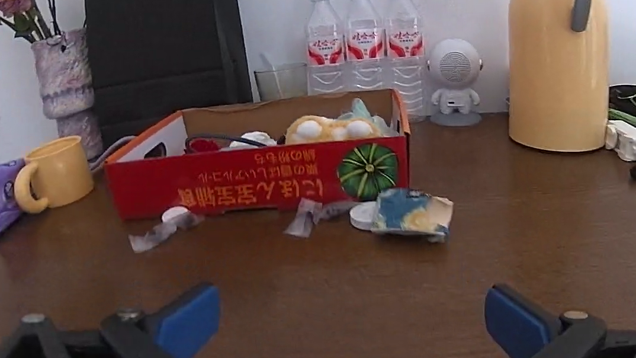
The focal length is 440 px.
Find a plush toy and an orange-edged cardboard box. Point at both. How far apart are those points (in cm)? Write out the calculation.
Plush toy: at (304, 130), depth ≈ 44.0 cm
Orange-edged cardboard box: at (153, 175), depth ≈ 42.5 cm
Difference in the image plane ≈ 16.5 cm
Depth difference = 44.0 - 42.5 = 1.5 cm
Straight-line distance = √(difference in the image plane² + depth difference²) = √(16.5² + 1.5²) = 16.6 cm
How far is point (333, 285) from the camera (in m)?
0.32
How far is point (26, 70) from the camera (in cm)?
73.7
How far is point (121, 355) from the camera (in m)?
0.07
